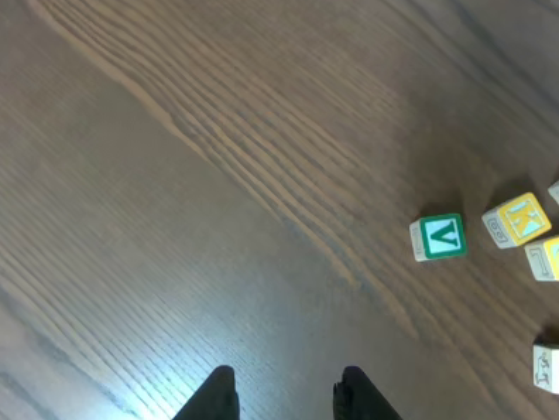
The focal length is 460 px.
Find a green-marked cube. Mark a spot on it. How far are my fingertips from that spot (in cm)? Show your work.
Where the fingertips would meet: pixel (278, 394), depth ≈ 9.5 cm
Green-marked cube: pixel (438, 231), depth ≈ 33.0 cm
Ahead = object depth - fingertip depth = 33.0 - 9.5 = 23.5 cm
Right of the fingertips ≈ 11.3 cm
Down from the fingertips ≈ -3.4 cm
Straight-line distance = sqrt(ahead^2 + right^2 + down^2) = sqrt(23.5^2 + 11.3^2 + (-3.4)^2) = 26.3 cm
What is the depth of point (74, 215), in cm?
37.3
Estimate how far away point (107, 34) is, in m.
0.390
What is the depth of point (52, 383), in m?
0.359
